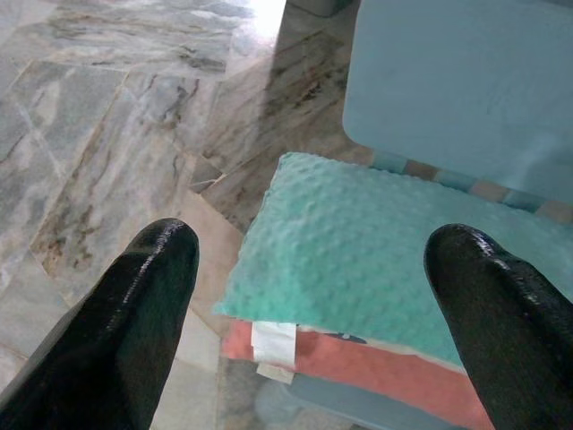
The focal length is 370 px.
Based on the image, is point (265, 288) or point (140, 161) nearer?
point (265, 288)

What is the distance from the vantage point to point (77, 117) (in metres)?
1.10

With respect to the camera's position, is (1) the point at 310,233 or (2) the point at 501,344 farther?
(1) the point at 310,233

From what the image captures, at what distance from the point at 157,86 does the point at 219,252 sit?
0.67 m

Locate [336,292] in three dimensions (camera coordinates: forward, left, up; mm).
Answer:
(384, -47, -83)

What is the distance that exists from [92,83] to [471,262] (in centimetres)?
138.9

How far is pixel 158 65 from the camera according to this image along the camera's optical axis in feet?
4.18

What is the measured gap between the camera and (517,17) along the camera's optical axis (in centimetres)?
35.5

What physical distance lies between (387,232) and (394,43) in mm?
208

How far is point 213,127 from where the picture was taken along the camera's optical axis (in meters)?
1.14

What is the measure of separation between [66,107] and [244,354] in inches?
41.85

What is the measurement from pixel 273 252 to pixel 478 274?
334 mm

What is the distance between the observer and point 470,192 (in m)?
0.50

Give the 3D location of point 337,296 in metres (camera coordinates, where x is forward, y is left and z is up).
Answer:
(0.383, -0.049, -0.087)

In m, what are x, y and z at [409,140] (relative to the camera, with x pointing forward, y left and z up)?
(0.467, -0.152, 0.095)

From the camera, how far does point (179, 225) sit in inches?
3.96

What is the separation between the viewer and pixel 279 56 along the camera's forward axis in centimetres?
136.2

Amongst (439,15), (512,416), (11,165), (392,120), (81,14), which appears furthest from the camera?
(81,14)

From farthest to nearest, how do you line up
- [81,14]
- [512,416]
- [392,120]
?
[81,14] → [392,120] → [512,416]

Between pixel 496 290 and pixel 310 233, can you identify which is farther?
pixel 310 233

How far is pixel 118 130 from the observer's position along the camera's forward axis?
1094 mm

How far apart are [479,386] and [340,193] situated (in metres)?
0.36

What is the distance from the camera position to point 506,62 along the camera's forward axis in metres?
0.38
